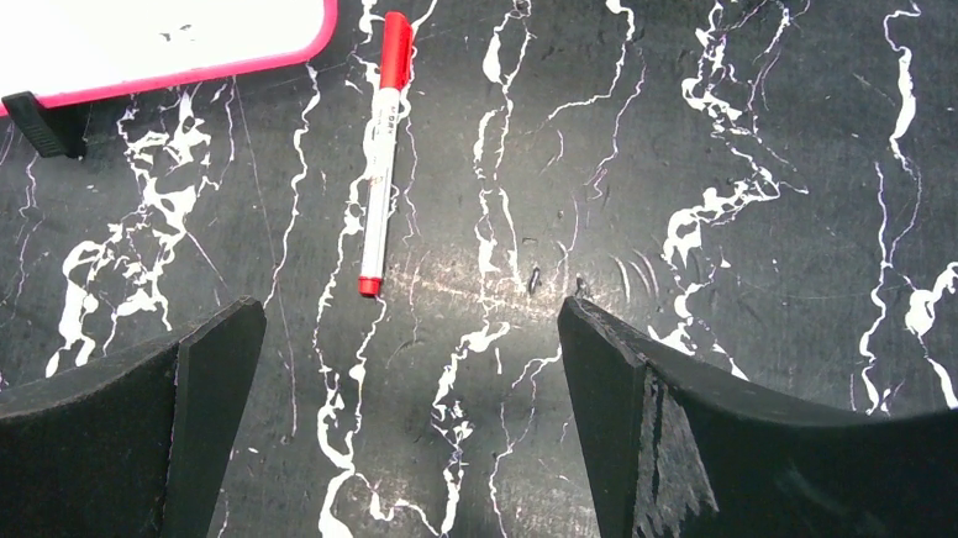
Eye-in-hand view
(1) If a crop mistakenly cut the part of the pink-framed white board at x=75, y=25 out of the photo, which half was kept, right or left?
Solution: right
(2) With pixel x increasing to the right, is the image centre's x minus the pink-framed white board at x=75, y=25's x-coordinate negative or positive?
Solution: positive
